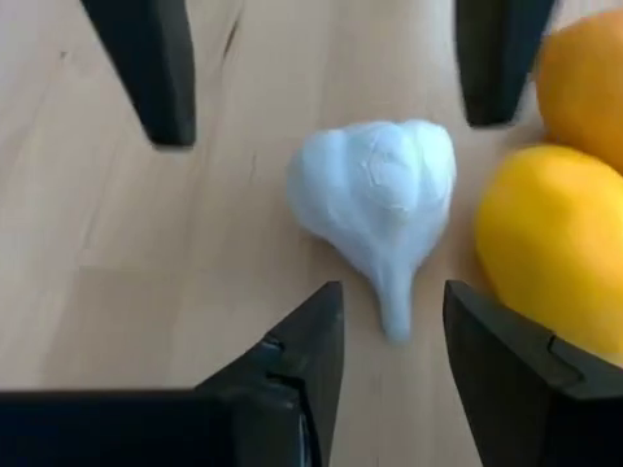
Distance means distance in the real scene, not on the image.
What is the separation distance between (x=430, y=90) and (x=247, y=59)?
0.09m

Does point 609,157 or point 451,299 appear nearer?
point 451,299

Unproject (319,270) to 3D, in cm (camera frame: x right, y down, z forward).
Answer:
(0.3, 1.4, 16.1)

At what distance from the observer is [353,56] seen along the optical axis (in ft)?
0.66

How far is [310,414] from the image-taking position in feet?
0.22

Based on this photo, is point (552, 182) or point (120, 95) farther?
point (120, 95)

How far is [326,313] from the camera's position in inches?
3.36

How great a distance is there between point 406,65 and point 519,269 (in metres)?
0.12

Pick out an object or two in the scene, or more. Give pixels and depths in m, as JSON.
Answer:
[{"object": "whitish garlic bulb", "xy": [373, 193], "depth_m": 0.127}, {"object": "yellow lemon", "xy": [570, 249], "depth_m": 0.114}]

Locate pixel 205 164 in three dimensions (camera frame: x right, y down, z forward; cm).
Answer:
(-4.6, -3.0, 18.8)

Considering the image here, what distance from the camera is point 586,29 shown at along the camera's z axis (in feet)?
0.44

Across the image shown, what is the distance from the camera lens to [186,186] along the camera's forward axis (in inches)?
7.25

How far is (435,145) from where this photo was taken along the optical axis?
0.424 feet

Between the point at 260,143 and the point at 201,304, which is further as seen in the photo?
the point at 260,143

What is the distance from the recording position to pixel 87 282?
0.566ft

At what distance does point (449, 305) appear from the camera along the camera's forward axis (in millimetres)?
97

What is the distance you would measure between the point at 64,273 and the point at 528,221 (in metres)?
0.17

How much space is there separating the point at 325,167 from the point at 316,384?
76 mm
